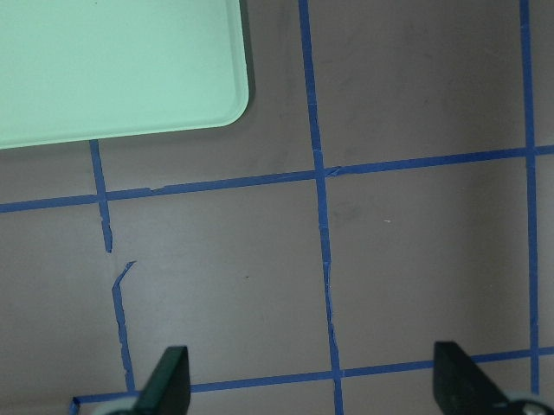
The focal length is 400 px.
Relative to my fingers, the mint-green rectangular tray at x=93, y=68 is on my left.
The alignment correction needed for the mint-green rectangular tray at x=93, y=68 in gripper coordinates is 21.2 centimetres to the left and 17.8 centimetres up.
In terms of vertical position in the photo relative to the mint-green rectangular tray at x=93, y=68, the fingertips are further down.
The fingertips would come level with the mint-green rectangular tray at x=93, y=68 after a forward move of 28.4 centimetres.
